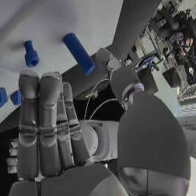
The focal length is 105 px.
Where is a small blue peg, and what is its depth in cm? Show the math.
Location: (30, 54)
Endpoints: (29, 40), (33, 67)
Size in the image = √((33 − 29)² + (67 − 40)²) = 27 px
Actual size ≈ 2.3 cm
Depth = focal length × actual size ÷ size in the image = 105 × 2.3 ÷ 27 = 8.9 cm
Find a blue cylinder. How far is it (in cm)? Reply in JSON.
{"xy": [78, 52], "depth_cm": 11.3}
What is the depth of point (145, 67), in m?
1.271
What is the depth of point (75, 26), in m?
0.115
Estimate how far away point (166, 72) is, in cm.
275.2
